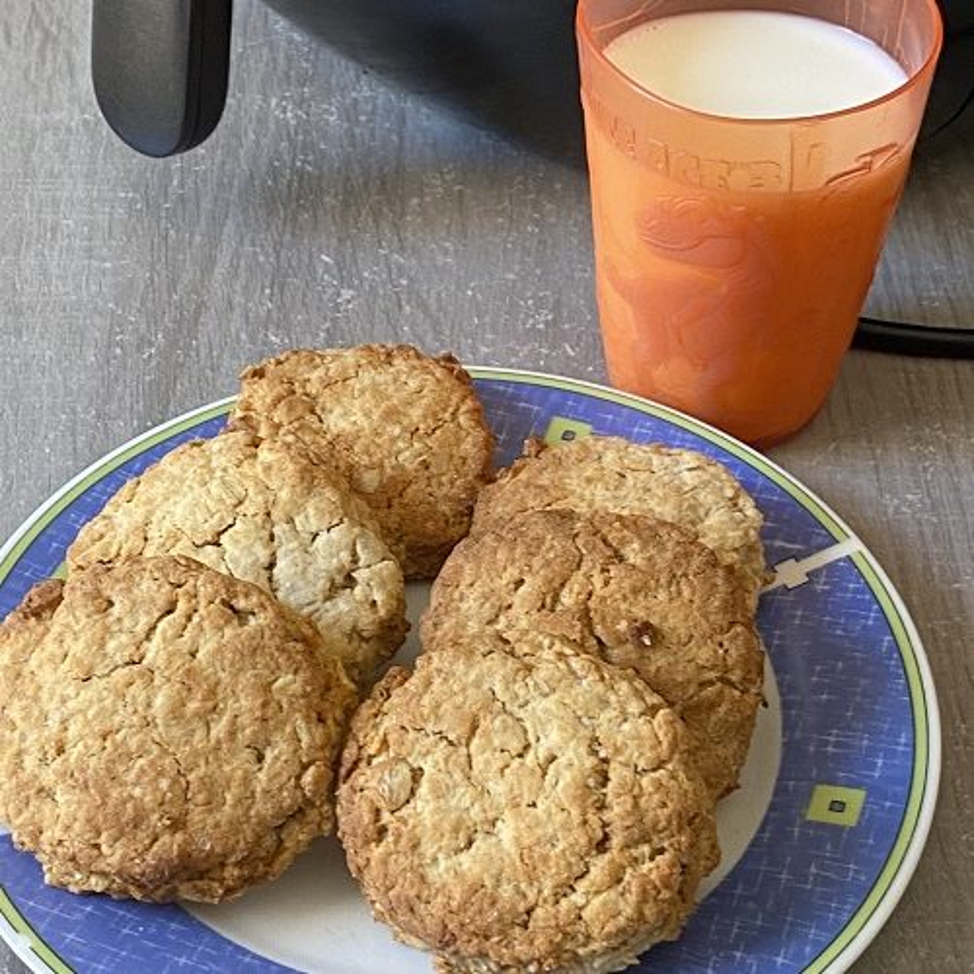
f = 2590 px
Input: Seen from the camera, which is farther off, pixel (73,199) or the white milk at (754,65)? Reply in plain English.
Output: Between pixel (73,199) and the white milk at (754,65), the more distant from the lens is pixel (73,199).
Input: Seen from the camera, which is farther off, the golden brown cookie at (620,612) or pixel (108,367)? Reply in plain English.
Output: Between the golden brown cookie at (620,612) and pixel (108,367), the more distant from the lens is pixel (108,367).
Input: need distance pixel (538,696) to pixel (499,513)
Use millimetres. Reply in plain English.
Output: Taking depth into account, pixel (538,696) and pixel (499,513) are 76 mm apart.
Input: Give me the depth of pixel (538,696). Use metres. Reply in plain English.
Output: Relative to the camera, pixel (538,696) sits at a depth of 0.528 m.
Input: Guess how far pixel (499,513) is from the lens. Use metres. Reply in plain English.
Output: Along the camera's viewing axis, pixel (499,513) is 0.594 m out.
